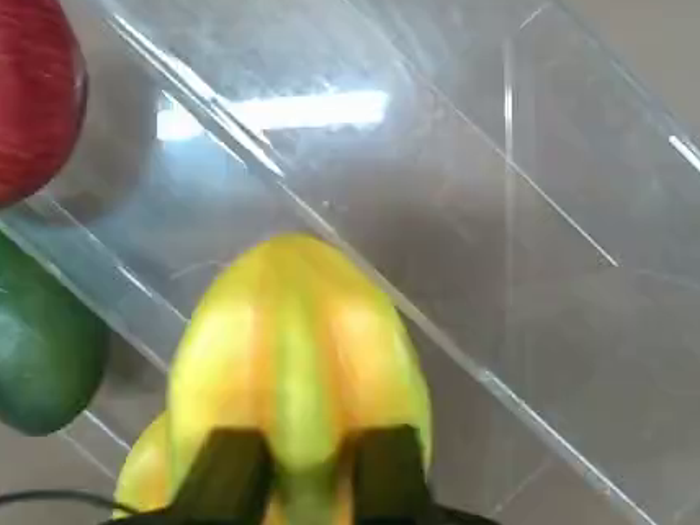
Query: From where this photo was taken, how far away is pixel (681, 90)? [mm] Leave out the unit.
Result: 289
Query: What distance is the display platform at (512, 170) from the camera at? [mm] Leave out the unit.
Result: 295
Query: Which of the two, pixel (58, 48) or pixel (120, 56), is further from the camera?
Result: pixel (120, 56)
Query: How far is pixel (673, 36) from where the picture was taken? [mm] Leave out the unit.
Result: 285
Query: What depth would a depth sensor at the camera report for pixel (623, 313)? [mm] Leave out the unit.
Result: 305
Query: Looking at this photo, what's the depth of pixel (669, 197)? [mm] Leave out the unit.
Result: 297
Query: i need the depth for pixel (625, 103)
[mm] Leave out the unit.
Result: 290
Query: How far is the display platform at (512, 170) away from pixel (58, 48)? [mm] Leave out the unit.
Result: 202
